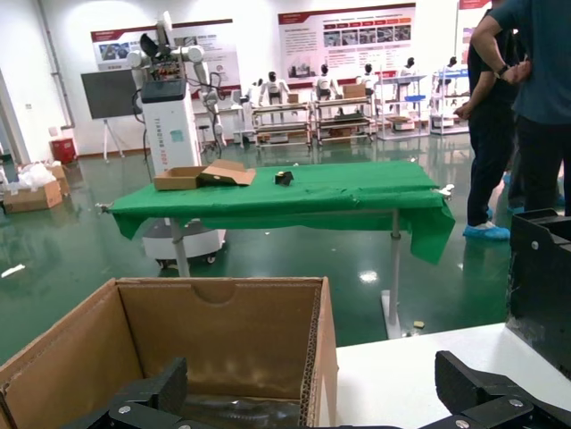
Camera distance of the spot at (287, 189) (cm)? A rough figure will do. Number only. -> 130
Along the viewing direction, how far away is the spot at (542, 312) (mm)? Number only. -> 424
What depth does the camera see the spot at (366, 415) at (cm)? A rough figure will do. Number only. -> 39
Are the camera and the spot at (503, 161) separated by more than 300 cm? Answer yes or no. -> No
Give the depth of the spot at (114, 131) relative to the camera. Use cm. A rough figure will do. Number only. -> 582
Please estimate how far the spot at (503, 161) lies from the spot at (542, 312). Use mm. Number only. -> 2012
